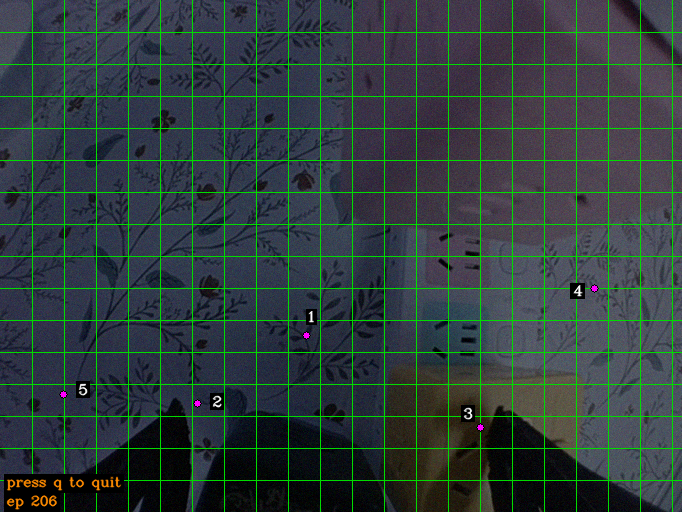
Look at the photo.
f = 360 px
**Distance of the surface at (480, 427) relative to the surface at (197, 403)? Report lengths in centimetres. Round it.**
About 14 cm

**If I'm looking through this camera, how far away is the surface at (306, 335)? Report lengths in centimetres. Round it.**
About 18 cm

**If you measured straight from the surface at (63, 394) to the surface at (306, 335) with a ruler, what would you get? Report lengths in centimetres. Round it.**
About 15 cm

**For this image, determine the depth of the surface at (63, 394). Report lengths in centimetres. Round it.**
About 16 cm

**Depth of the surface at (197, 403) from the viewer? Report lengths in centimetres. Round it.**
About 17 cm

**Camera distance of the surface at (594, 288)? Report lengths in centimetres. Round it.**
About 20 cm

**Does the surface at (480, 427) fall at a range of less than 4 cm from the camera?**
Nope

